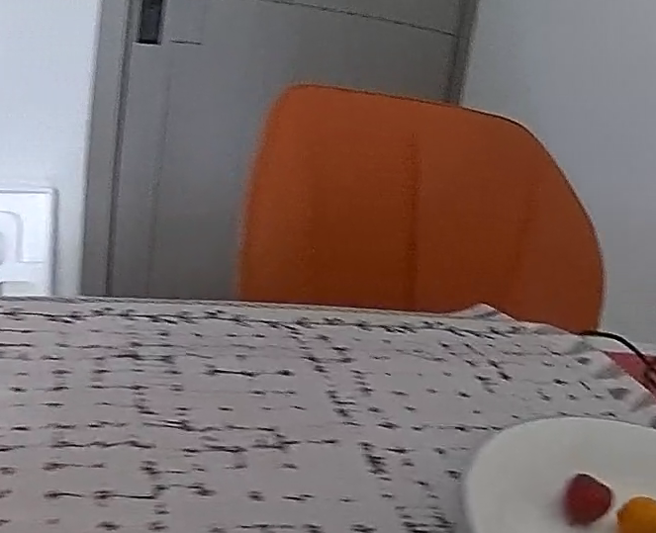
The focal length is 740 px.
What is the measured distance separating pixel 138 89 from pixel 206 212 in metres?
0.34

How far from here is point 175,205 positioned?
1708mm

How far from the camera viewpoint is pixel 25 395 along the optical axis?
1.183 ft

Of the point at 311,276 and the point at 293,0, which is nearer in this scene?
the point at 311,276

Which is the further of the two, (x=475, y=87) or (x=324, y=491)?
(x=475, y=87)

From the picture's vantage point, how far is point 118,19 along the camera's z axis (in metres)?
1.53

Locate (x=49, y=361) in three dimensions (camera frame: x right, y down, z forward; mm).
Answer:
(-161, 52, 403)

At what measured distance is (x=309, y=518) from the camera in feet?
0.99

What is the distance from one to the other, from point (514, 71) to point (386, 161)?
2.966ft

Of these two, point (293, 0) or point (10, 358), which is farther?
point (293, 0)

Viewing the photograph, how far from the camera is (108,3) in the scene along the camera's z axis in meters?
1.51

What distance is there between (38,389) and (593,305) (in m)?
0.70

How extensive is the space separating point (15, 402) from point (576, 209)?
28.83 inches

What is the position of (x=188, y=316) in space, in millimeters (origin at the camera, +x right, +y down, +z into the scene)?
(-96, 34, 500)

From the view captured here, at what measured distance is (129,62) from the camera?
157.3cm

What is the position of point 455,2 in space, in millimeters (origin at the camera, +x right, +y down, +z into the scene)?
(325, -671, 1755)

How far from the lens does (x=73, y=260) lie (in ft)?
5.46

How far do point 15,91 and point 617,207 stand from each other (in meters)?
1.27

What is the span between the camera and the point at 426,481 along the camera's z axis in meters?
0.35

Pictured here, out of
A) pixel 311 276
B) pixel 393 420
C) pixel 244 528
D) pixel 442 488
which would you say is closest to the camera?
pixel 244 528

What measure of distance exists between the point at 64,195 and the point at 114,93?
262 mm

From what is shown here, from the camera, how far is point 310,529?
296mm

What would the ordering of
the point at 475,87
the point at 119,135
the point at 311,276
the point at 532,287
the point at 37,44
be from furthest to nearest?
1. the point at 475,87
2. the point at 119,135
3. the point at 37,44
4. the point at 532,287
5. the point at 311,276
